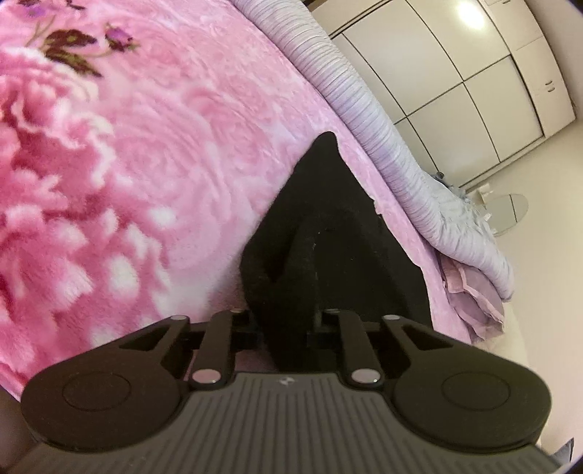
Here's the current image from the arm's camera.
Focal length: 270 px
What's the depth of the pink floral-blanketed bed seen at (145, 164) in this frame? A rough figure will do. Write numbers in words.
fourteen centimetres
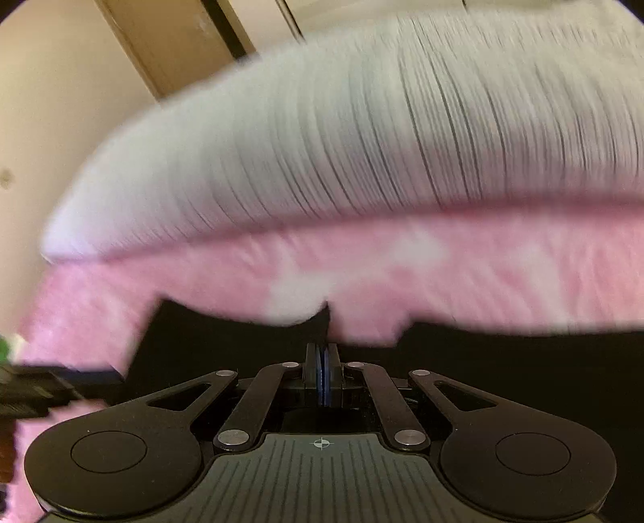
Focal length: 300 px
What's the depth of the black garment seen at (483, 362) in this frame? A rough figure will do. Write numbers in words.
twelve centimetres
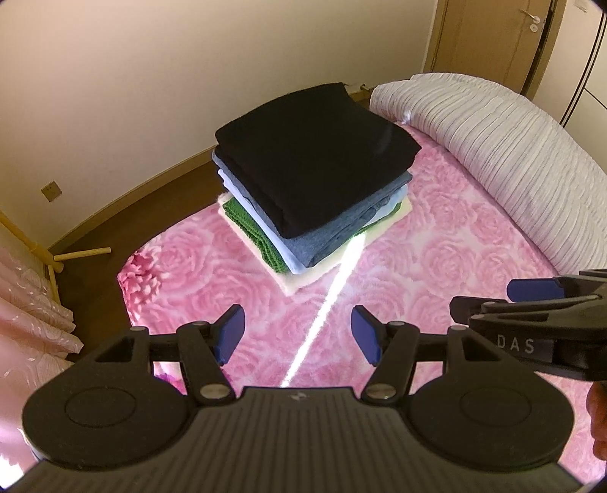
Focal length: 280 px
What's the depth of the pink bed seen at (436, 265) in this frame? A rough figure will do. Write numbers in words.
forty-eight centimetres
